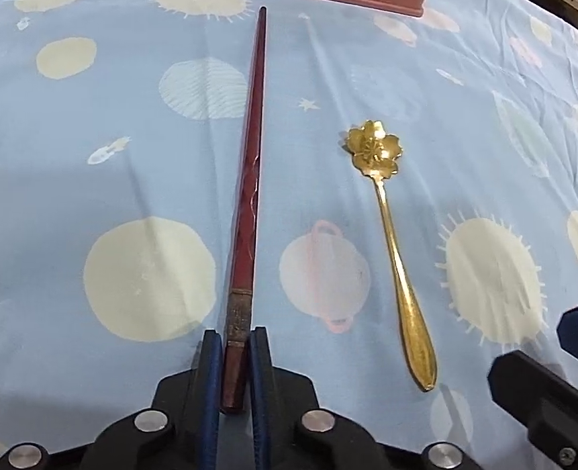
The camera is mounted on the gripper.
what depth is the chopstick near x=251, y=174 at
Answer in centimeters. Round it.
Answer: Looks like 16 cm.
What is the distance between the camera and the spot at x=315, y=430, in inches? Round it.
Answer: The camera is 3 in from the spot at x=315, y=430.
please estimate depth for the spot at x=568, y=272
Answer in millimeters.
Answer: 182 mm.
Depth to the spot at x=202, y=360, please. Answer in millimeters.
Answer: Close to 101 mm.
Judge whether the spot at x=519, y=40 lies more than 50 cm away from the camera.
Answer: no
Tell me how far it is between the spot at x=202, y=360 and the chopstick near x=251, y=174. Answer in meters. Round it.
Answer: The distance is about 0.08 m.
